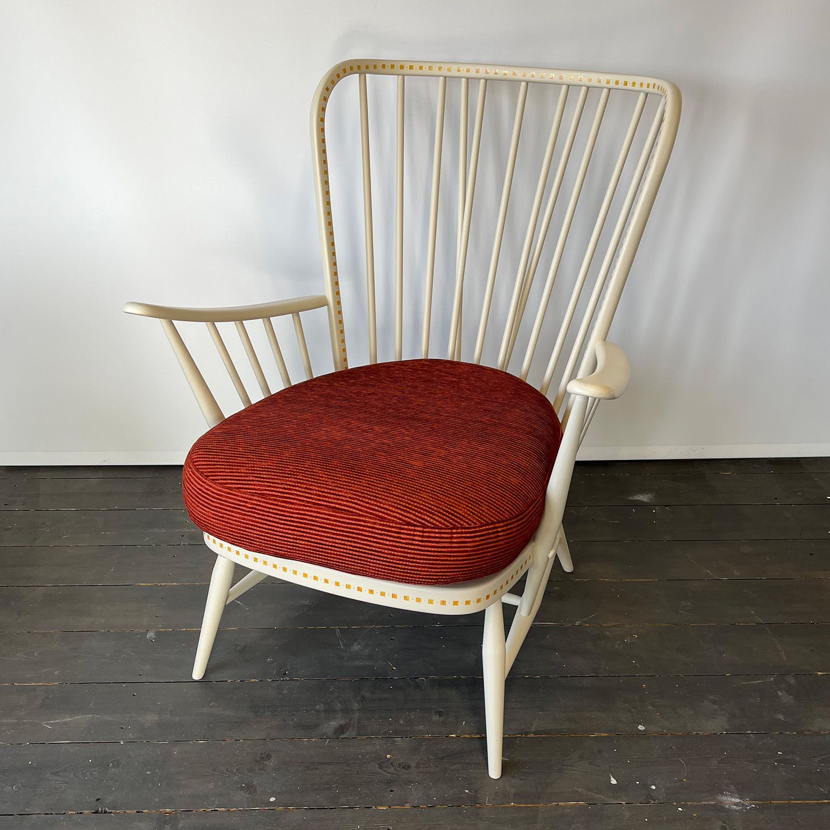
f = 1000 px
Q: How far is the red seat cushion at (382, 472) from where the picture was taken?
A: 1.23 m or so.
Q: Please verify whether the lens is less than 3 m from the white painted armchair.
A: Yes
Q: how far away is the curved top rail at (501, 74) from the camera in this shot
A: Roughly 1.50 m from the viewpoint.
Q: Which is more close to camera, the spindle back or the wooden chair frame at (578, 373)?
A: The wooden chair frame is nearer.
